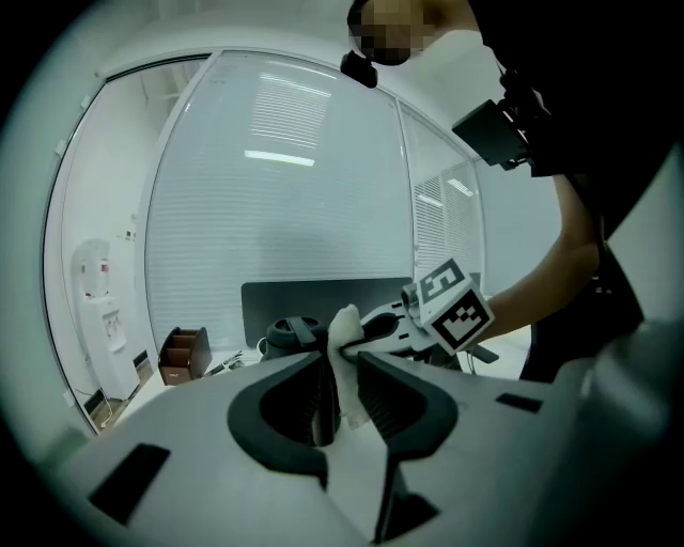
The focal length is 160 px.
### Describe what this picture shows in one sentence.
A fisheye view from a gripper shows its black jaws around a soft white item, with a person in dark clothes on the right using another device with black-and-white markers, in an office with glass partitions.

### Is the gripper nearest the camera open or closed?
Partly open

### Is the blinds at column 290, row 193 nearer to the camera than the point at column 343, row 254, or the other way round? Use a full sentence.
When the point at column 343, row 254 and the blinds at column 290, row 193 are compared by distance to the camera, the closer is the blinds at column 290, row 193.

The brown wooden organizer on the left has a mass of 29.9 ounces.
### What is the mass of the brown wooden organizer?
The brown wooden organizer has a mass of 29.9 ounces.

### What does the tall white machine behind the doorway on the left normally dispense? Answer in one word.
Water

